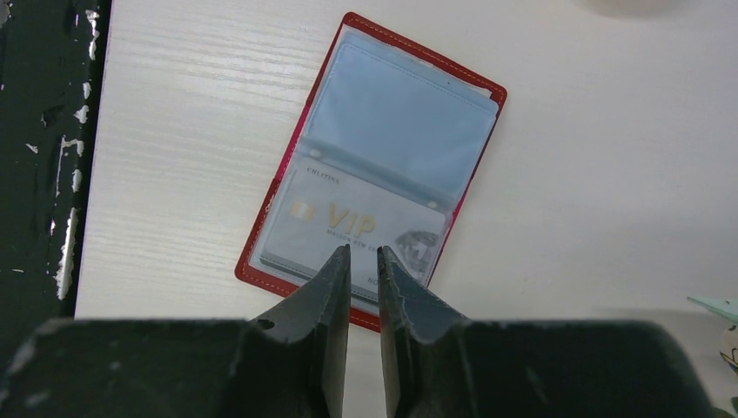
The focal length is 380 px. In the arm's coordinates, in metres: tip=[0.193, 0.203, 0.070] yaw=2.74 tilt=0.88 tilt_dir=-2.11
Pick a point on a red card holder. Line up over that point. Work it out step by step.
Red card holder: at (250, 273)
Where the gripper would land: (347, 239)
Gap right in the picture ≈ -0.052 m
Gap up in the picture ≈ -0.018 m
Picture right, in the arm's axes = (cos(yaw), sin(yaw)) = (cos(2.74), sin(2.74)) = (-0.920, 0.391)
Picture up, in the arm's axes = (-sin(yaw), cos(yaw)) = (-0.391, -0.920)
Move = gap right * picture right + gap up * picture up = -0.052 * (-0.920, 0.391) + (-0.018) * (-0.391, -0.920) = (0.055, -0.004) m
Goal = tip + move = (0.193, 0.203) + (0.055, -0.004) = (0.248, 0.199) m
Distance to move = sqrt(0.055^2 + (-0.004)^2) = 0.055 m
Lined up already (within 0.02 m)? 0.055 >= 0.02, so no
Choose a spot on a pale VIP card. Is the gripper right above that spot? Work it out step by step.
Pale VIP card: at (334, 211)
Where the gripper would land: (347, 239)
Gap right in the picture ≈ -0.008 m
Gap up in the picture ≈ 0.015 m
Picture right, in the arm's axes = (cos(yaw), sin(yaw)) = (cos(2.74), sin(2.74)) = (-0.920, 0.391)
Picture up, in the arm's axes = (-sin(yaw), cos(yaw)) = (-0.391, -0.920)
Move = gap right * picture right + gap up * picture up = -0.008 * (-0.920, 0.391) + 0.015 * (-0.391, -0.920) = (0.001, -0.017) m
Goal = tip + move = (0.193, 0.203) + (0.001, -0.017) = (0.194, 0.186) m
Distance to move = sqrt(0.001^2 + (-0.017)^2) = 0.017 m
Lined up (within 0.02 m)? 0.017 < 0.02, so yes
